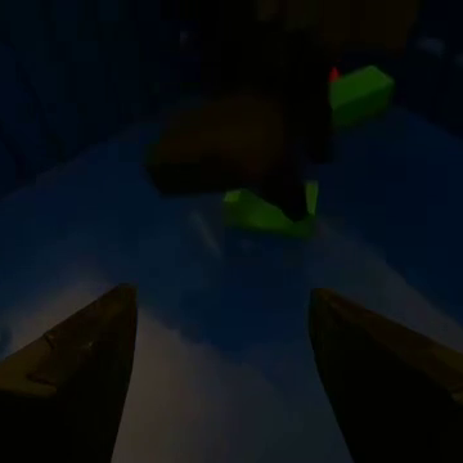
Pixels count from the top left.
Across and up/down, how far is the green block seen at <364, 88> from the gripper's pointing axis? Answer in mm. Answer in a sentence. The gripper should go 139 mm to the right and 48 mm up.
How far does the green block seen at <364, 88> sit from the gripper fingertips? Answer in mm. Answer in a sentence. The gap is 301 mm.
